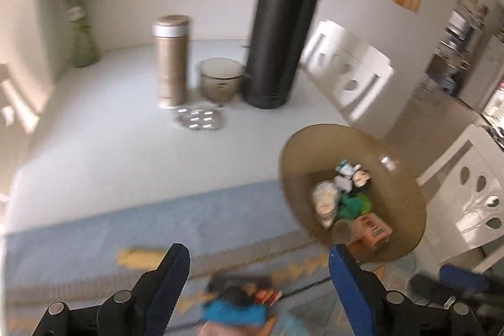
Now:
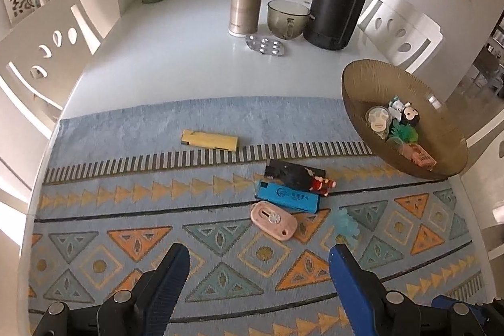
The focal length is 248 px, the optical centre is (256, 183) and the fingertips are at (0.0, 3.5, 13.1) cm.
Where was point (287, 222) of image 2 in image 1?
out of view
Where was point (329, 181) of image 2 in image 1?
[273, 291]
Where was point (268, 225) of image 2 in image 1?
out of view
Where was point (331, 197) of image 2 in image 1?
[277, 303]
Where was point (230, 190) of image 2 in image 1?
[176, 312]
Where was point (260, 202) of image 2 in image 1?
[206, 323]
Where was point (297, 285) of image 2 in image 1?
out of view
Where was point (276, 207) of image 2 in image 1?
[223, 326]
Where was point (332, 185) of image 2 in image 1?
[277, 295]
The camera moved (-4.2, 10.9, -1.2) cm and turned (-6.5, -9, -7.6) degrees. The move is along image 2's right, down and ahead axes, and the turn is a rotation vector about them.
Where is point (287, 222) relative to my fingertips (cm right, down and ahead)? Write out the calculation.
In image 1: out of view, so can't triangulate
Estimated depth: about 28.4 cm
Right of the camera = (x - centre x) * depth / focal length = (287 - 256) * 28.4 / 248 = 3.5 cm
Down from the camera = (y - centre y) * depth / focal length = (222 - 183) * 28.4 / 248 = 4.5 cm
Offset = (right, down, depth) - fingertips = (3.5, 4.5, 28.4) - (0.0, 3.5, 13.1) = (3.5, 1.0, 15.3) cm
If I closed now, would that point be between the fingertips? no
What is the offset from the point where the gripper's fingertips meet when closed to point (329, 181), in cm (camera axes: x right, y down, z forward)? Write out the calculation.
In image 1: (273, 291)
Lens distortion: too large to triangulate
Estimated depth: about 29.7 cm
Right of the camera: about 9.0 cm
Down from the camera: about -0.3 cm
Offset = (right, down, depth) - fingertips = (9.0, -0.3, 29.7) - (0.0, 3.5, 13.1) = (9.0, -3.8, 16.6) cm
If I closed now, would that point be between the fingertips? no
